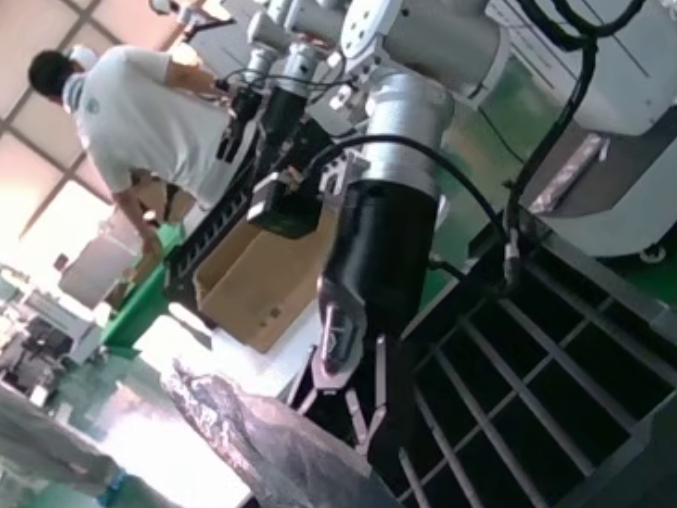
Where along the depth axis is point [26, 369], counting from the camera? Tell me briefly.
Maybe 6.17 m.
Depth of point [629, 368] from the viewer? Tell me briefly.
Looks like 0.52 m.
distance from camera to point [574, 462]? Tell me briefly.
0.49 m from the camera.
